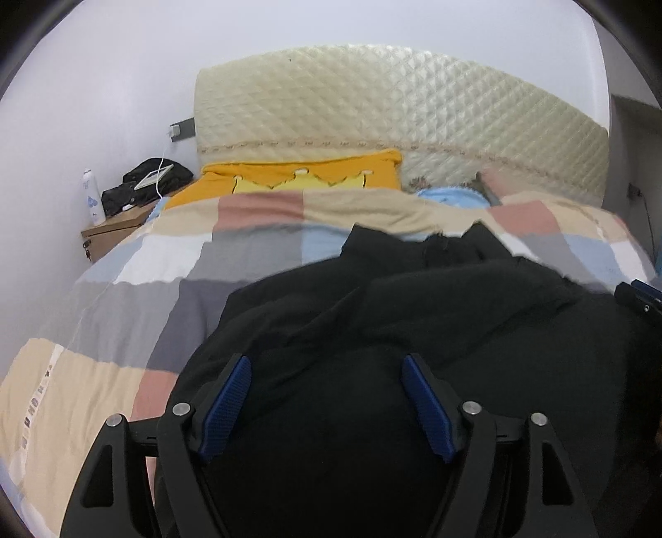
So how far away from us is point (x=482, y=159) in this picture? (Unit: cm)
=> 65.0 centimetres
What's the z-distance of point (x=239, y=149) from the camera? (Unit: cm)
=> 72.8 centimetres
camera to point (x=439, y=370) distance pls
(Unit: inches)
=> 4.7 inches
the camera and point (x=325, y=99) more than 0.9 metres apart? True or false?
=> False
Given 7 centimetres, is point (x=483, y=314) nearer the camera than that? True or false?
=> False
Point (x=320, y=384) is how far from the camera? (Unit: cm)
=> 11.4 centimetres
